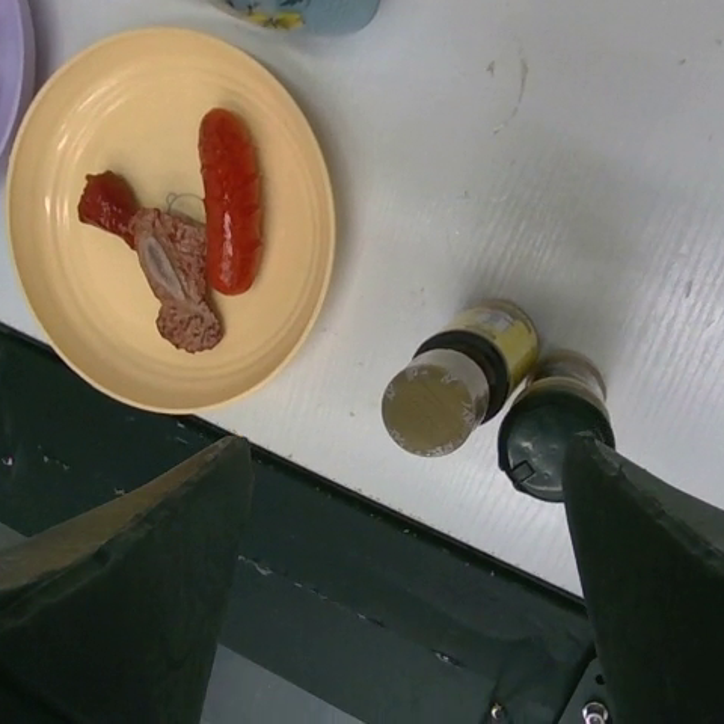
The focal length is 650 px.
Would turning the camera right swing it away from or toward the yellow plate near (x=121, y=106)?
away from
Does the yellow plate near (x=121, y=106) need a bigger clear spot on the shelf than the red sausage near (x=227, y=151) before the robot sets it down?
yes
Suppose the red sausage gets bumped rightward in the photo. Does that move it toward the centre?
yes
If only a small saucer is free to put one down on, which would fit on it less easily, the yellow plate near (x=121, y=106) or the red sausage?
the yellow plate
